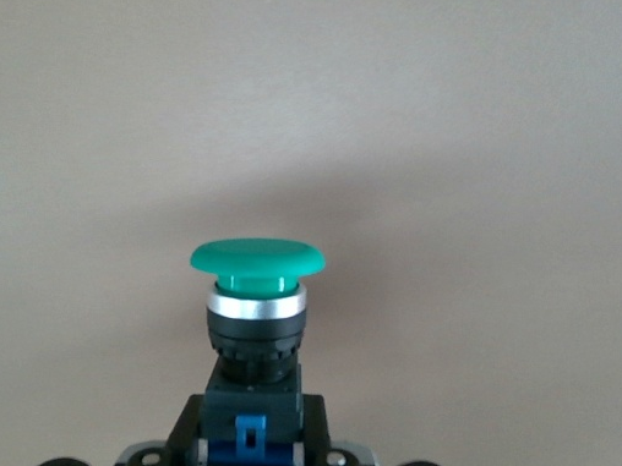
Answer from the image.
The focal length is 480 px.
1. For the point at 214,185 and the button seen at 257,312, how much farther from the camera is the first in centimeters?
21.2 cm
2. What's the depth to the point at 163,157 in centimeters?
33.7 cm
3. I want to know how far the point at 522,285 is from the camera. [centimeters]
36.0 cm
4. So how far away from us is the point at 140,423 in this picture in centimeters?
37.0 cm
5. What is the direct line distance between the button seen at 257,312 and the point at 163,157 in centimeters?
23.9 cm
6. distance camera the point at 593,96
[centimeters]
33.9 cm
